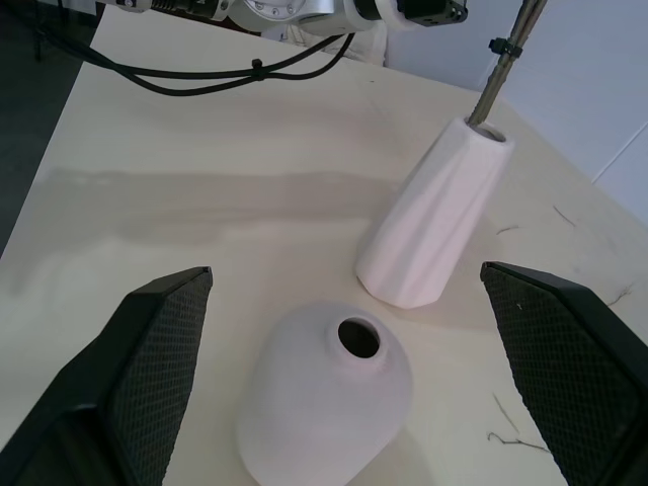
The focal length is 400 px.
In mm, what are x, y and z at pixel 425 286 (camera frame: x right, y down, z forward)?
(80, 32, 297)

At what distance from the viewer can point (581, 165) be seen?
0.653 meters

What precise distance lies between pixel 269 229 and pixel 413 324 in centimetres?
14.0

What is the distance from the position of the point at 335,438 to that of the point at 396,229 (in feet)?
0.529

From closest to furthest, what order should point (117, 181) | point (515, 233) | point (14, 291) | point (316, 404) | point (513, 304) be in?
point (513, 304), point (316, 404), point (14, 291), point (117, 181), point (515, 233)

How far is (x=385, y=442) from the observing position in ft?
0.541

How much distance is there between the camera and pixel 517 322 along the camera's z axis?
87mm

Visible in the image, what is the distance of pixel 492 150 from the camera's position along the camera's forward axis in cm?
23.4

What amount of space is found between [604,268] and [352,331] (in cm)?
42.7

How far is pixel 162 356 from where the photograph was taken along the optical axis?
7.1 centimetres

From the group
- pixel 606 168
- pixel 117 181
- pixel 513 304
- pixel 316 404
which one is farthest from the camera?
pixel 606 168

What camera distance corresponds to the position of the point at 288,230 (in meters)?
0.342

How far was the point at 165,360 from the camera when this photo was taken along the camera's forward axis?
0.072m

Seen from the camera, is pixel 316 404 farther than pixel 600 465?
Yes

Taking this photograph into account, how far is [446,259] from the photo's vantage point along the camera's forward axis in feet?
0.931

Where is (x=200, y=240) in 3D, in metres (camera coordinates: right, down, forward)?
(-0.091, -0.003, 0.307)

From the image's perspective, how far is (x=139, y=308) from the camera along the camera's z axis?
7.2 centimetres

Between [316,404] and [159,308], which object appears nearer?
[159,308]

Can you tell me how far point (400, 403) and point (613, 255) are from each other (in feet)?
1.510

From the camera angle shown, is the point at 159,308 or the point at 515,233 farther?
the point at 515,233

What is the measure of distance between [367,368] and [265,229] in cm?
19.9

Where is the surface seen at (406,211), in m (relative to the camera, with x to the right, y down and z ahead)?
(0.061, -0.023, 0.277)

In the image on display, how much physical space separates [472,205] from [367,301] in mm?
108
